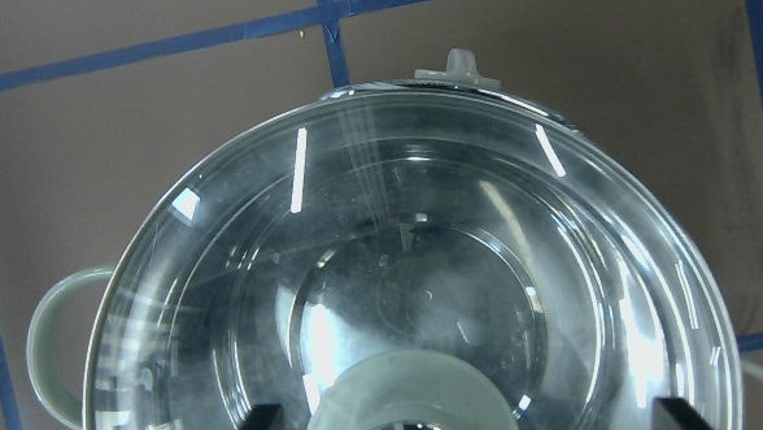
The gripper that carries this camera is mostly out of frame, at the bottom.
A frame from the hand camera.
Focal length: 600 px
my fingertips and the lid at column 387, row 217: how far apart? Reply in plain English.
The gap is 149 millimeters.

